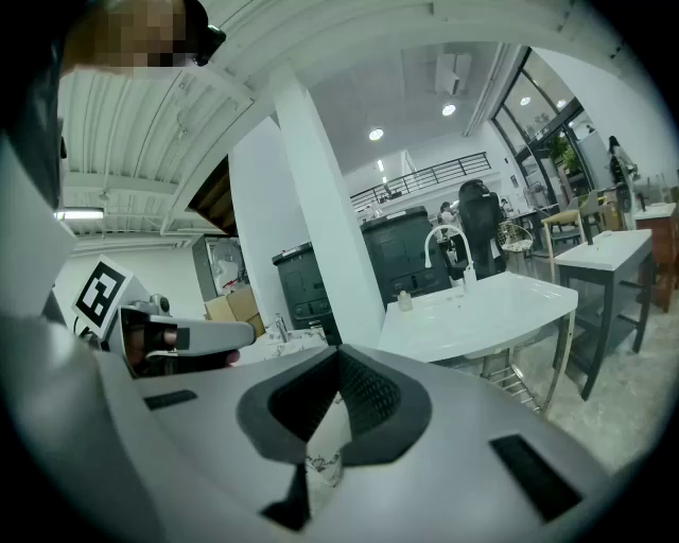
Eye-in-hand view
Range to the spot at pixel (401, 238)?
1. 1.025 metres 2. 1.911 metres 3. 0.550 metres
1
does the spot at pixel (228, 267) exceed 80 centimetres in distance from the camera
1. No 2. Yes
2
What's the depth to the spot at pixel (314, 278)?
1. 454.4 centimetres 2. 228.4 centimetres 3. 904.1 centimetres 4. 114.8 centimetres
4
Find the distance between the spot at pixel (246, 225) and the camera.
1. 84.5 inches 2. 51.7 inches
2
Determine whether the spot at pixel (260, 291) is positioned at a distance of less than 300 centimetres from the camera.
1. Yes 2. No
1
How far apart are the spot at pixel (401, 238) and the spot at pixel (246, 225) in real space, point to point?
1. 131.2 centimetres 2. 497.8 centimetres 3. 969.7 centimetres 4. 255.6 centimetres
1
